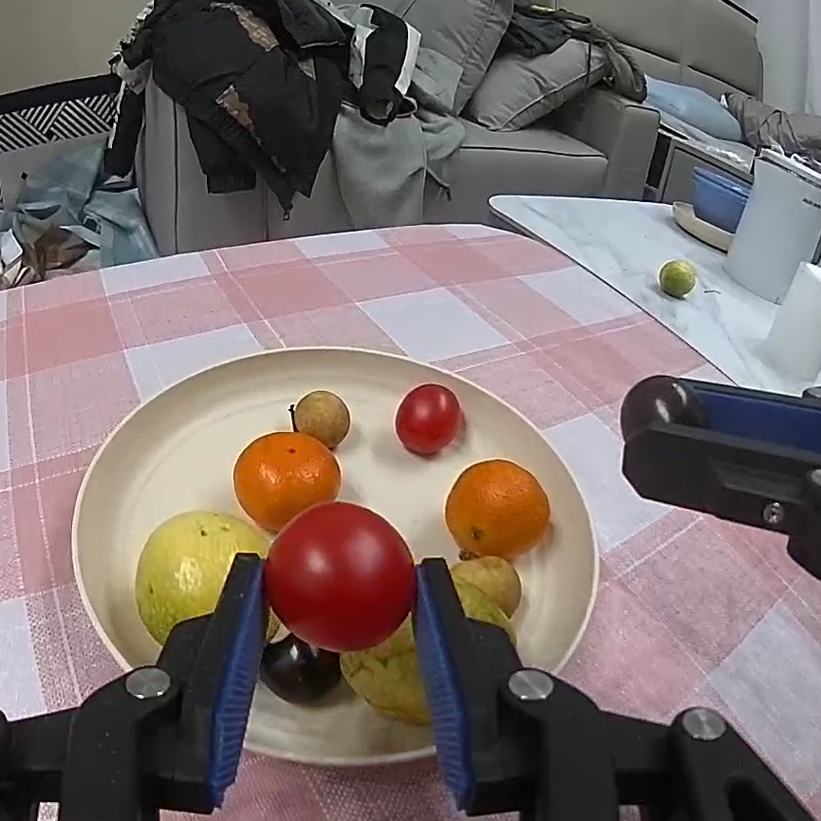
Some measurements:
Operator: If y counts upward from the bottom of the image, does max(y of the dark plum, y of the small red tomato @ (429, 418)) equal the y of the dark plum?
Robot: No
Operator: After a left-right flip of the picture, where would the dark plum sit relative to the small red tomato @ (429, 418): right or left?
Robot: Right
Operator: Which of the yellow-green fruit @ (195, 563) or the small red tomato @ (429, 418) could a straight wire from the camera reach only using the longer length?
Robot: The small red tomato
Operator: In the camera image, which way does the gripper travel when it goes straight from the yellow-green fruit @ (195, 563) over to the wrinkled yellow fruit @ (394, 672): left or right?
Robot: Right
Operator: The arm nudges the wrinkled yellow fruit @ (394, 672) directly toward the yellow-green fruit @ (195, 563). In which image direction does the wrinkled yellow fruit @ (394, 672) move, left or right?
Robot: Left
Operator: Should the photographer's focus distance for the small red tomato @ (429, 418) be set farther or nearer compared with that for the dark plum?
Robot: Farther
